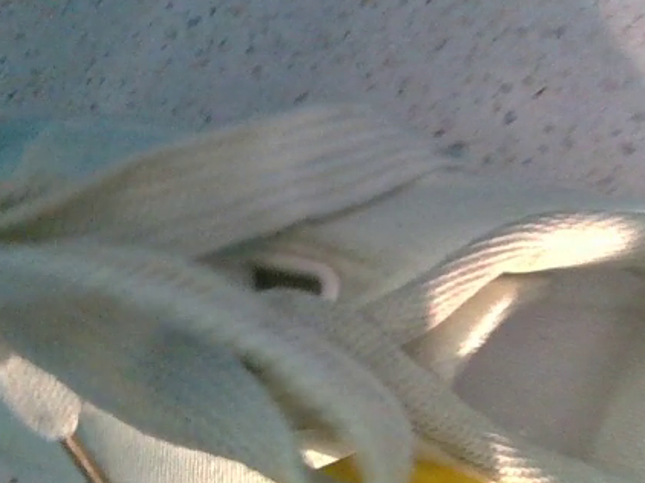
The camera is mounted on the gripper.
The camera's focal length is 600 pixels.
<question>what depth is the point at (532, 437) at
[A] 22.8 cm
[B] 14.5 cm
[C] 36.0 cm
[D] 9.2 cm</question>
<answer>B</answer>
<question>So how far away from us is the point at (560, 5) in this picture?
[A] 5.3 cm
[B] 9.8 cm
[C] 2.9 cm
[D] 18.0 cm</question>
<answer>D</answer>
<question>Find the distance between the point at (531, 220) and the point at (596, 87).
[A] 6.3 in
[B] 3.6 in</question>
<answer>B</answer>
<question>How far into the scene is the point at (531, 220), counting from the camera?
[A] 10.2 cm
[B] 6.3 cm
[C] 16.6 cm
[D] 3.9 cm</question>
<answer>A</answer>
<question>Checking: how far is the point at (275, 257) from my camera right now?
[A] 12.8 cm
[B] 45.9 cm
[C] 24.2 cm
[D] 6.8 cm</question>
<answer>A</answer>
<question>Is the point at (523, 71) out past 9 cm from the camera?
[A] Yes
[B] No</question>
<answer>A</answer>
